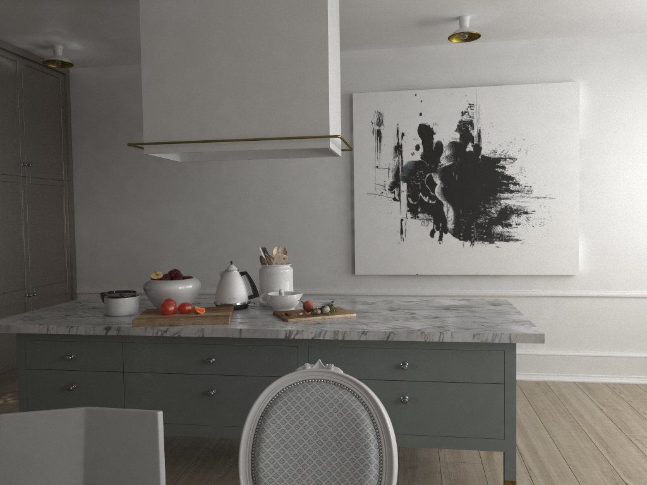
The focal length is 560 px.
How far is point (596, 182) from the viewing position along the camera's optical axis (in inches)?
151

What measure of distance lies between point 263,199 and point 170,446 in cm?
196

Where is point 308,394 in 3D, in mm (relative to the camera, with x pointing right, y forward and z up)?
(-35, 1275, -346)

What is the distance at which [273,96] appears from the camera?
2568mm

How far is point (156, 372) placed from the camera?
2429mm

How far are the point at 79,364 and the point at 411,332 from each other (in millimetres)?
1468

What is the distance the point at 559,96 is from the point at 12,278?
12.9 feet

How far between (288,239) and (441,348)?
216cm

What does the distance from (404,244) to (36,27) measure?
9.11 ft

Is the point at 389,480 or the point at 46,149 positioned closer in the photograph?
the point at 389,480

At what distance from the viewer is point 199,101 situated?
2.63 m

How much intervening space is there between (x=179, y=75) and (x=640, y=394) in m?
3.37

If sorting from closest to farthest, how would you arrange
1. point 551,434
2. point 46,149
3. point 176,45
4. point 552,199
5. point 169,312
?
point 169,312 → point 176,45 → point 551,434 → point 552,199 → point 46,149

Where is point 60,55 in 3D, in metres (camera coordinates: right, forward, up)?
(-1.80, 3.84, 1.28)

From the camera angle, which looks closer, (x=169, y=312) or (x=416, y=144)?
(x=169, y=312)

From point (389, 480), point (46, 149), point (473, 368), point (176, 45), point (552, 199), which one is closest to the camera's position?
point (389, 480)

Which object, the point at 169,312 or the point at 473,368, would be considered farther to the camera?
the point at 169,312

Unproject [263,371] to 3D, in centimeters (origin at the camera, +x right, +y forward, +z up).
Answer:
(-25, 235, -54)

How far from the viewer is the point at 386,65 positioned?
404 centimetres

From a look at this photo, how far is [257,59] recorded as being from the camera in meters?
2.57

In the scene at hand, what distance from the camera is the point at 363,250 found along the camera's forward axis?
4.09m

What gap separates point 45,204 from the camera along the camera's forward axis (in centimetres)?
419

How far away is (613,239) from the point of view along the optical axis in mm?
3848
